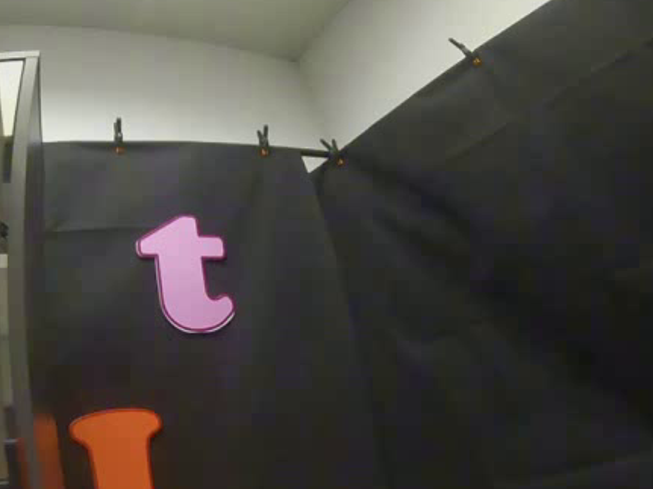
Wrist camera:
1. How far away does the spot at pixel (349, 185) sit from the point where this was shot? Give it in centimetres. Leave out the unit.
117.0
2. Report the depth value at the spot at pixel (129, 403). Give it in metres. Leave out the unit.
0.726
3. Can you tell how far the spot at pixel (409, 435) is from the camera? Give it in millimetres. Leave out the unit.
896
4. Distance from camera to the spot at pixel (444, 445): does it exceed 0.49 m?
yes
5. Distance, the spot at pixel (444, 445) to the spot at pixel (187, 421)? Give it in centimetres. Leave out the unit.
49.6
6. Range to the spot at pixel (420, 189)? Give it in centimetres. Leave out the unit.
100.6
